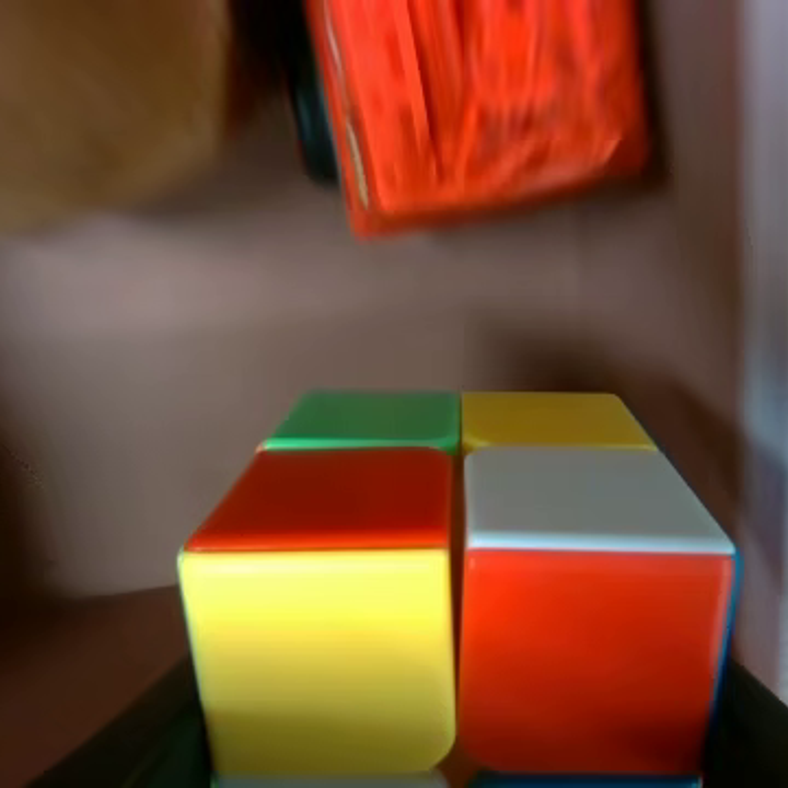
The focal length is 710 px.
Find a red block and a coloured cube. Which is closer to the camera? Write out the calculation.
Red block: at (592, 642), depth ≈ 6.9 cm
Coloured cube: at (511, 416), depth ≈ 10.1 cm
Comparison: 6.9 < 10.1
Answer: red block
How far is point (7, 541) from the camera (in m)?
0.17
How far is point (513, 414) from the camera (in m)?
0.10
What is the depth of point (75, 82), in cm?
9.6
